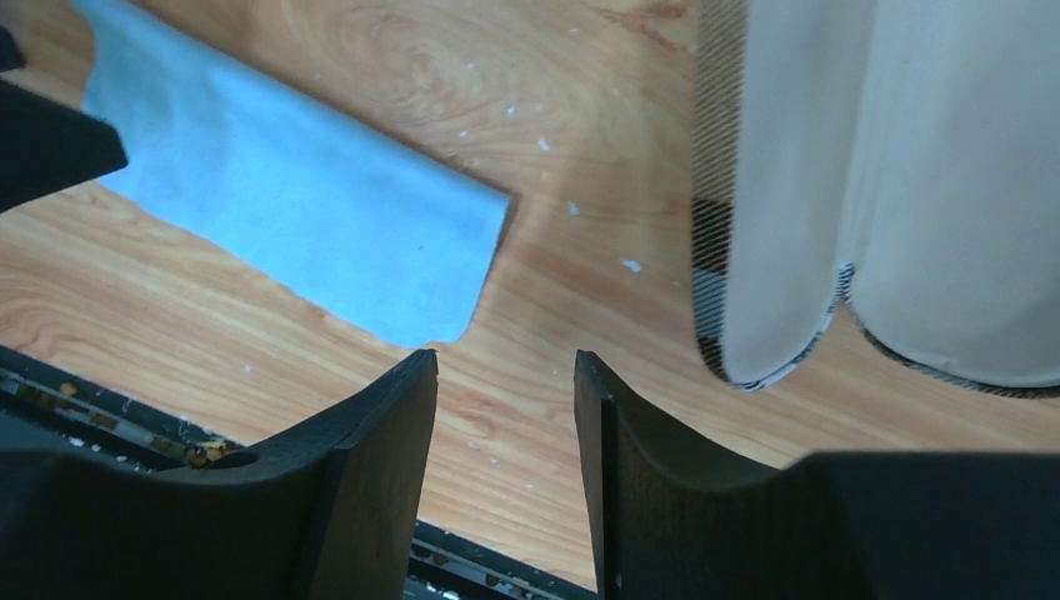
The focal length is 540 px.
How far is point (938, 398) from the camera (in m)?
0.17
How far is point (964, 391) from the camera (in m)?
0.17
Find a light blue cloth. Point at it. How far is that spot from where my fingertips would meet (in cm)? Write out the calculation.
Where the fingertips would meet: pixel (503, 367), depth ≈ 14.9 cm
Light blue cloth: pixel (363, 224), depth ≈ 17.6 cm
Ahead = object depth − fingertip depth = 17.6 − 14.9 = 2.7 cm
Right of the fingertips ≈ -4.7 cm
Down from the fingertips ≈ -4.3 cm
Straight-line distance = √(ahead² + right² + down²) = √(2.7² + (-4.7)² + (-4.3)²) = 6.9 cm
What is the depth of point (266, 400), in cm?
21.1
